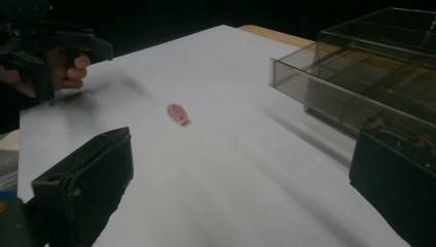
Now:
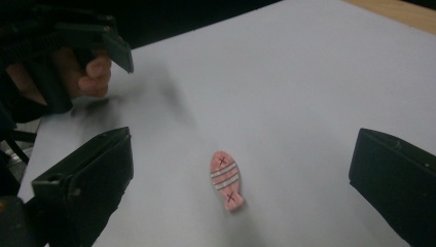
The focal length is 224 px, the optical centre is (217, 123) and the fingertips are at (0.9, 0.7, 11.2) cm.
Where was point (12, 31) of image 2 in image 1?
[31, 32]
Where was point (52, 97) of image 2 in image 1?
[43, 88]
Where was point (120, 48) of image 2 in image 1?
[105, 44]
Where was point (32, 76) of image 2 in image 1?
[24, 71]
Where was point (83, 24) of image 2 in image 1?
[74, 31]
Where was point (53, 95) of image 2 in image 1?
[44, 86]
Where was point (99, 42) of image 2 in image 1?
[85, 44]
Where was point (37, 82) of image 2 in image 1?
[31, 75]
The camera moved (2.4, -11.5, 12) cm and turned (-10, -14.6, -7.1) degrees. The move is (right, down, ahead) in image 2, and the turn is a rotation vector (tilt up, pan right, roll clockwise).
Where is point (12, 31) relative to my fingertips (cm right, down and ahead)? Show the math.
In image 1: (31, 32)
Lens distortion: small
With the camera's turn undone = (31, 32) rotated by (10, 14.6, 7.1) degrees = (114, -17)
Shift in x = 114 - 12 = 102 px
Pixels from centre = 114 - 217 = -103 px
Depth = (focal length * move right - pixels from centre * move ahead) / shift = (224 * 2.4 - (-103) * 12) / 102 = (537.6 - (-1236)) / 102 = 1773.6 / 102 = 17.4 cm
Right of the camera = (x - centre x) * depth / focal length = (12 - 217) * 17.4 / 224 = -15.9 cm
Down from the camera = (y - centre y) * depth / focal length = (31 - 123) * 17.4 / 224 = -7.1 cm
From the fingertips = (right, down, depth) - fingertips = (-15.9, -7.1, 17.4) - (0.9, 0.7, 11.2) = (-16.8, -7.8, 6.2) cm
Between the fingers? no
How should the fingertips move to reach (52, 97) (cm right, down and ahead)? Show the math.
In image 1: (43, 88)
Lens distortion: small
With the camera's turn undone = (43, 88) rotated by (10, 14.6, 7.1) degrees = (122, 38)
Shift in x = 122 - 52 = 70 px
Pixels from centre = 122 - 217 = -95 px
Depth = (focal length * move right - pixels from centre * move ahead) / shift = (224 * 2.4 - (-95) * 12) / 70 = (537.6 - (-1140)) / 70 = 1677.6 / 70 = 24.0 cm
Right of the camera = (x - centre x) * depth / focal length = (52 - 217) * 24.0 / 224 = -17.7 cm
Down from the camera = (y - centre y) * depth / focal length = (97 - 123) * 24.0 / 224 = -2.8 cm
From the fingertips = (right, down, depth) - fingertips = (-17.7, -2.8, 24.0) - (0.9, 0.7, 11.2) = (-18.6, -3.5, 12.8) cm
Between the fingers? no
